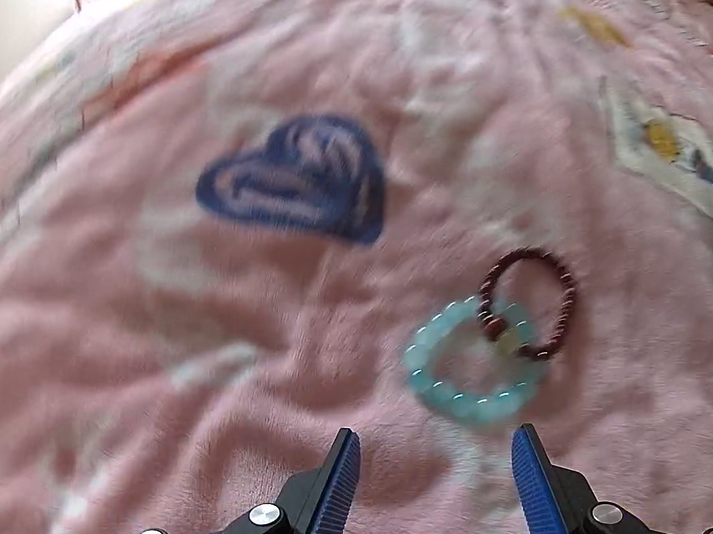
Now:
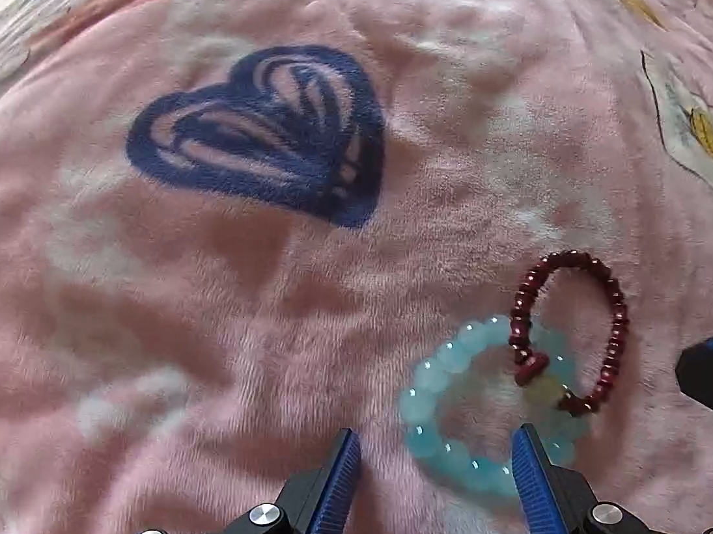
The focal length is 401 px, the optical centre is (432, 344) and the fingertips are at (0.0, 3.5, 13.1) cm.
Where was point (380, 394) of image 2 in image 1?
[391, 351]
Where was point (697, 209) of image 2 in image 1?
[641, 205]
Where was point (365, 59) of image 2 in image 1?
[367, 120]
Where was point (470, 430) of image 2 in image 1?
[455, 374]
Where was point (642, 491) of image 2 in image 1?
[600, 422]
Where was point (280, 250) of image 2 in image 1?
[318, 262]
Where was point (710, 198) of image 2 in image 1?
[657, 194]
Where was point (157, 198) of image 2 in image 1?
[226, 231]
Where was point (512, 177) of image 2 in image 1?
[481, 200]
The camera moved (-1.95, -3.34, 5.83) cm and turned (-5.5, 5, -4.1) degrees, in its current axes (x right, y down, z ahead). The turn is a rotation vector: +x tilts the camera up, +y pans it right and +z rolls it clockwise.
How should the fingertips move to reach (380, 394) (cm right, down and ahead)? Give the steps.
Match in image 1: (391, 351)
Lens distortion: small
Corrected for the turn = (391, 351) rotated by (5.5, -5, 4.1) degrees = (356, 308)
Disparity in y = 308 - 394 = -86 px
Pixels from centre = 308 - 344 = -36 px
Depth = (focal length * move down - pixels from centre * move ahead) / disparity = (401 * (-3.34) - (-36) * 5.83) / (-86) = (-1339.34 - (-209.88)) / (-86) = -1129.46 / (-86) = 13.1 cm
Right of the camera = (x - centre x) * depth / focal length = (380 - 432) * 13.1 / 401 = -1.7 cm
Down from the camera = (y - centre y) * depth / focal length = (394 - 344) * 13.1 / 401 = 1.6 cm
Offset = (right, down, depth) - fingertips = (-1.7, 1.6, 13.1) - (0.0, 3.5, 13.1) = (-1.7, -1.9, 0.0) cm
Between the fingers? maybe
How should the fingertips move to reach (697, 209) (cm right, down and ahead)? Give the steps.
Match in image 1: (641, 205)
Lens distortion: too large to triangulate
Depth ≈ 18.5 cm
Right of the camera ≈ 15.3 cm
Down from the camera ≈ -7.8 cm
Offset = (right, down, depth) - fingertips = (15.3, -7.8, 18.5) - (0.0, 3.5, 13.1) = (15.3, -11.3, 5.4) cm
Between the fingers? no
